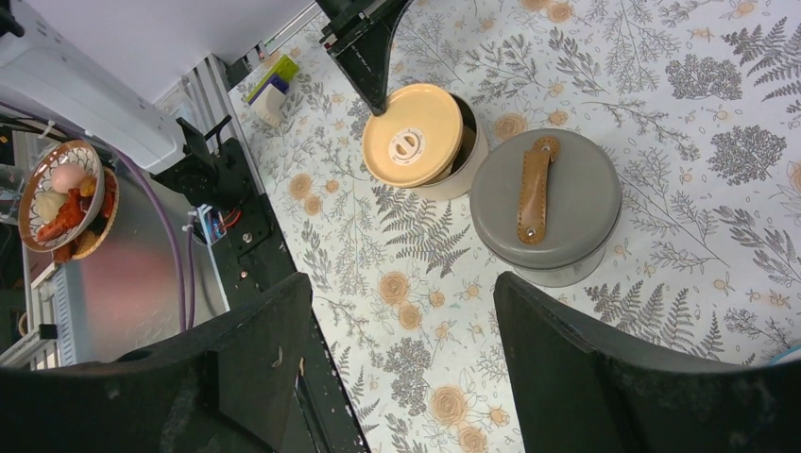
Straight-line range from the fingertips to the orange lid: 30.2cm.
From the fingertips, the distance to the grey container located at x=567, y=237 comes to 17.4cm.
